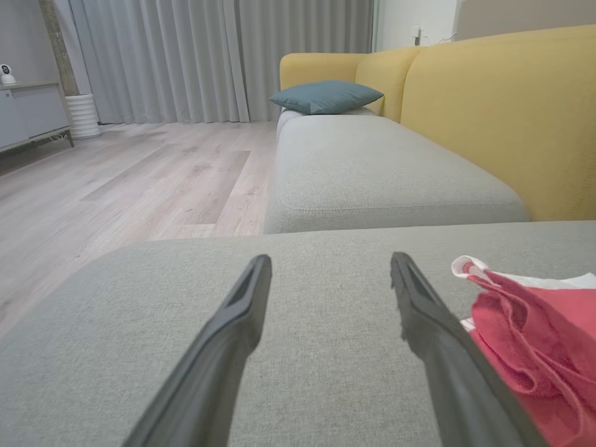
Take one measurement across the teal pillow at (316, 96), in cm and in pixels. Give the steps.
Physical span ~ 64.8 cm
Edge pixels: (270, 98), (383, 95)
Span in the image = sqrt((383 - 270)**2 + (98 - 95)**2) = 113 px
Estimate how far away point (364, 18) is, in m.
3.136
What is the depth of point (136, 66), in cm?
309.8
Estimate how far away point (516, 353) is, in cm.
15.6
